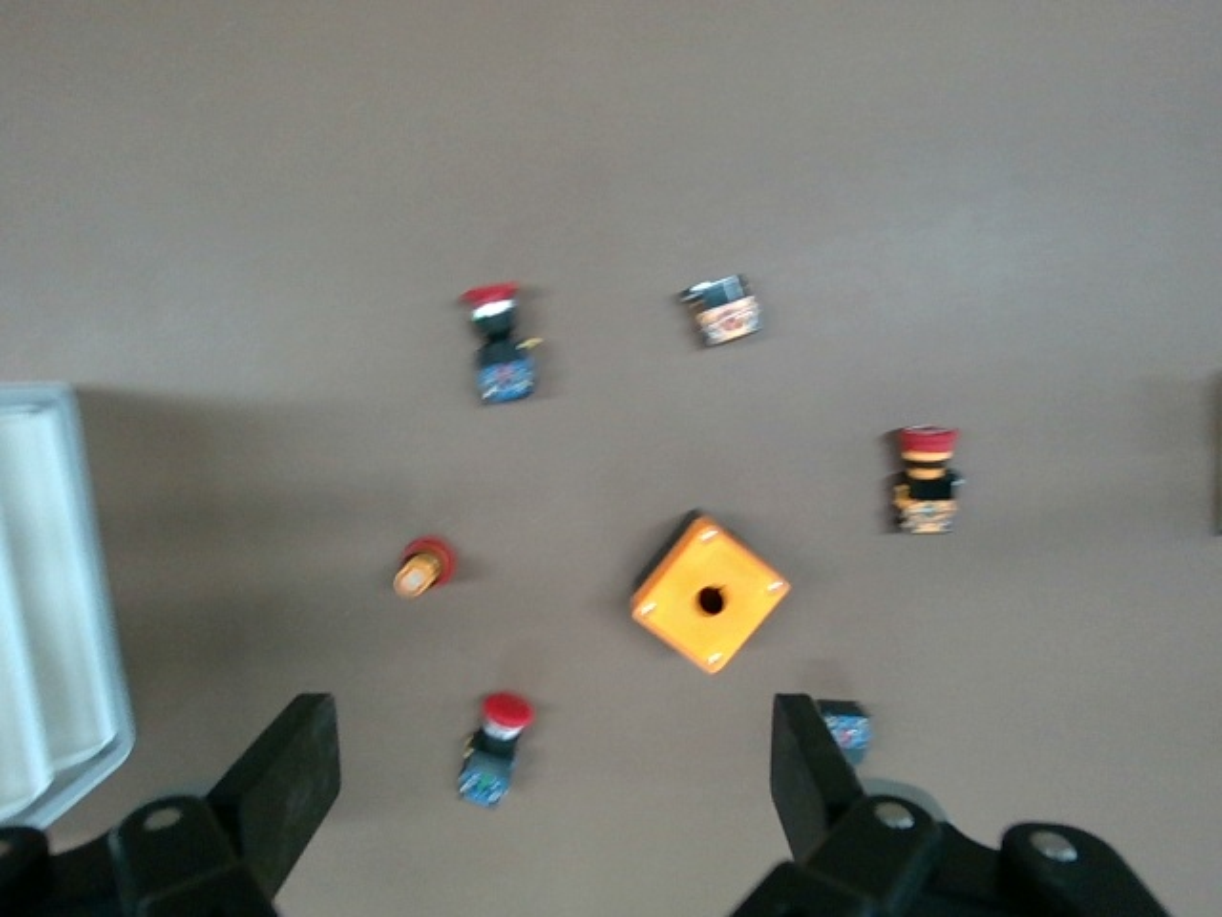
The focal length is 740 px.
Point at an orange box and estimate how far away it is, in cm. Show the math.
Position in the image: (707, 593)
Endpoints: (664, 641), (744, 546)
Size in pixels = sqrt((744 - 664)^2 + (641 - 546)^2) = 124 px
True size ≈ 8.4 cm
Distance = focal length * true size / size in pixels = 740 * 8.4 / 124 = 50.1 cm
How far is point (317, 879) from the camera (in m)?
0.590
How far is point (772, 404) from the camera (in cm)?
53.7
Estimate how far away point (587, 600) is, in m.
0.558
